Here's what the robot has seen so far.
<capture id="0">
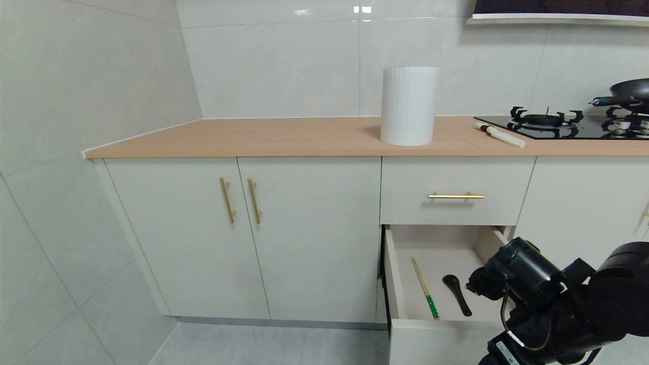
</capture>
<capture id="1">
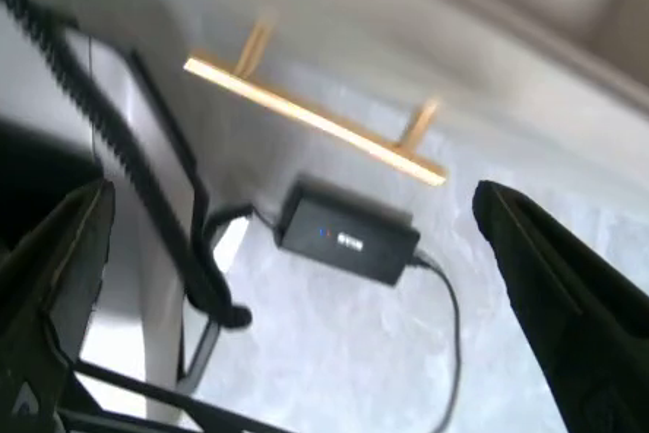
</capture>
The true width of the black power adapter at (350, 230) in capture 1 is 118 millimetres.
